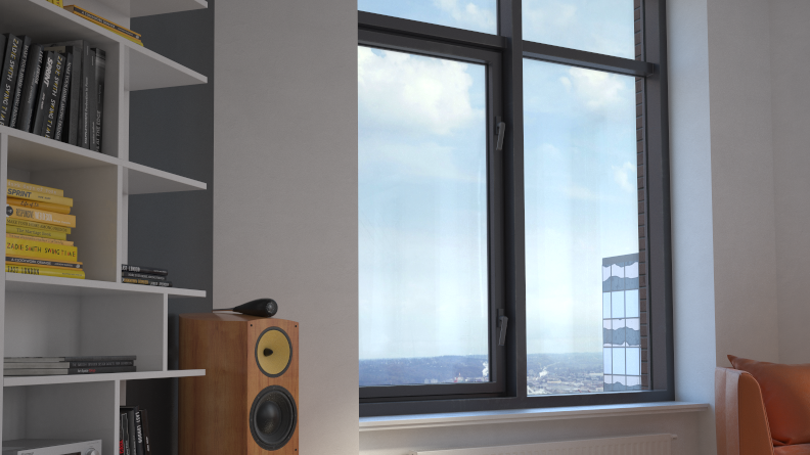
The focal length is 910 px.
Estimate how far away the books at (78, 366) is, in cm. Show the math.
Edges: (3, 366), (135, 364)
Real size ≈ 36.7 cm
Size in pixels = √((135 − 3)² + (366 − 364)²) = 132 px
Distance = focal length × real size ÷ size in pixels = 910 × 36.7 ÷ 132 = 253.0 cm
